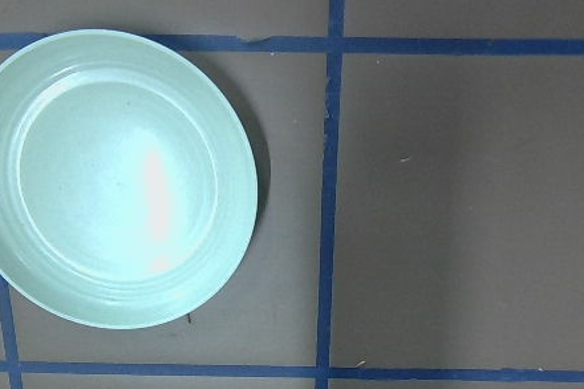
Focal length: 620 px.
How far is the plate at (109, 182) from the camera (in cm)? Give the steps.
Actual size ≈ 19.3 cm
Edges: (7, 279), (207, 79)
Size in pixels = √((207 - 7)² + (279 - 79)²) = 283 px
Depth = focal length × actual size / size in pixels = 620 × 19.3 / 283 = 42.3 cm
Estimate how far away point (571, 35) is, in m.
0.394
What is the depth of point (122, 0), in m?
0.391
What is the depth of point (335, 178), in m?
0.426
